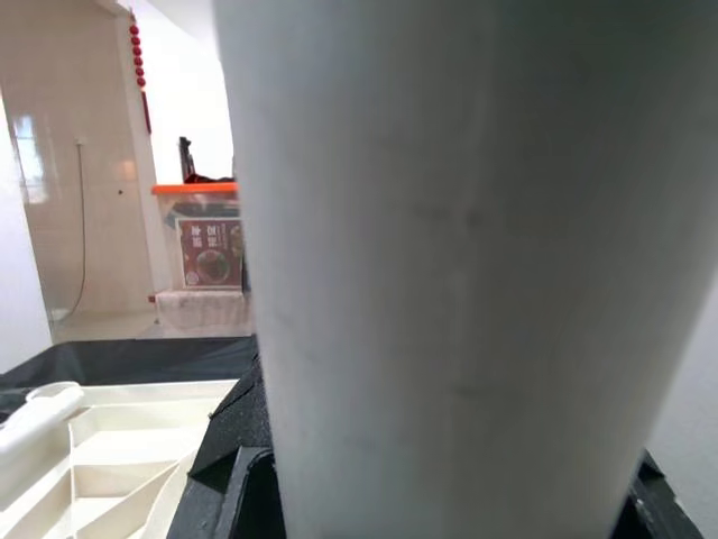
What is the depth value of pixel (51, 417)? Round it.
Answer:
50 centimeters
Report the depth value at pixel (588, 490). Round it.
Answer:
5 centimeters
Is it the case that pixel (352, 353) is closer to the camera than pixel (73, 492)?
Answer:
yes
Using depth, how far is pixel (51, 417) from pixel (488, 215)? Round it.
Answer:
60 centimeters
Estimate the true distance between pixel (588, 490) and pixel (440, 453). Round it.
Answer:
2 centimeters
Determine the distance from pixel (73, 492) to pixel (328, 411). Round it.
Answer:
49 centimeters
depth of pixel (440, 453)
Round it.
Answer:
5 centimeters
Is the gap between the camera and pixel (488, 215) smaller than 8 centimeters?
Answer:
yes
